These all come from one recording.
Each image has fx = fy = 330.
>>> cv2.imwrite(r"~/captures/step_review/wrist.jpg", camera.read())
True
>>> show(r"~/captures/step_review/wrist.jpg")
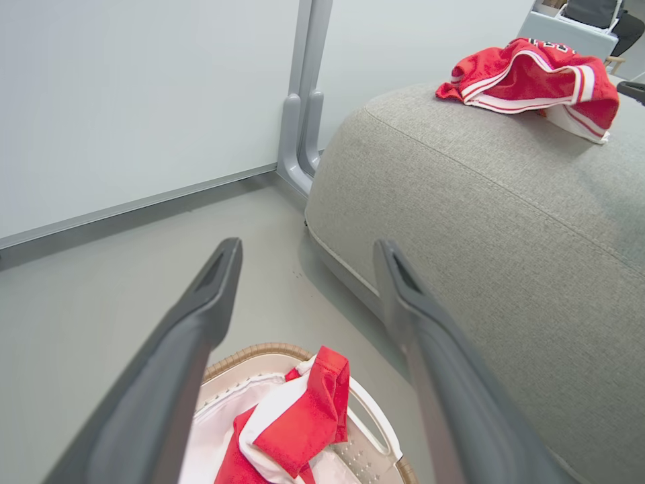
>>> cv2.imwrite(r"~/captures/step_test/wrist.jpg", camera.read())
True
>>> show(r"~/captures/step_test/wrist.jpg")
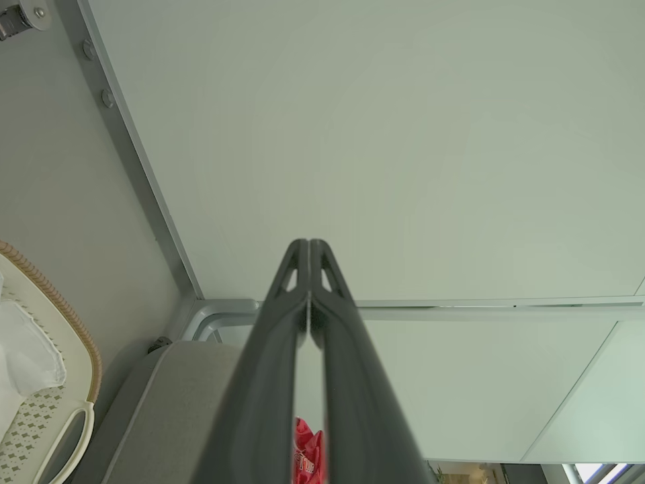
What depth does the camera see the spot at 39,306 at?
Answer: about 35.3 centimeters
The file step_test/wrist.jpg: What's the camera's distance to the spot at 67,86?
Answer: about 58.1 centimeters
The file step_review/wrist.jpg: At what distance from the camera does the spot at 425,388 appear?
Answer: about 7.3 centimeters
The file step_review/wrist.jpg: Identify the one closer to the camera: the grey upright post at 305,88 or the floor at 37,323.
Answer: the floor
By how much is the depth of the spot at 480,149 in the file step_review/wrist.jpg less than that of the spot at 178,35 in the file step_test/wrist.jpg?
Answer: 17.5 centimeters
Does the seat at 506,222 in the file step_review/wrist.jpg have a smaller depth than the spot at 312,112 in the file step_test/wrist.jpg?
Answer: yes
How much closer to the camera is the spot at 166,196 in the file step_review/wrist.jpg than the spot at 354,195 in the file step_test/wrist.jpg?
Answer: 9.7 centimeters
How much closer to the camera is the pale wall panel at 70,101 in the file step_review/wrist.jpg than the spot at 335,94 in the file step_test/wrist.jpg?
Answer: 18.6 centimeters
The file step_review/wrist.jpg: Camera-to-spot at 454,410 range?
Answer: about 6.3 centimeters
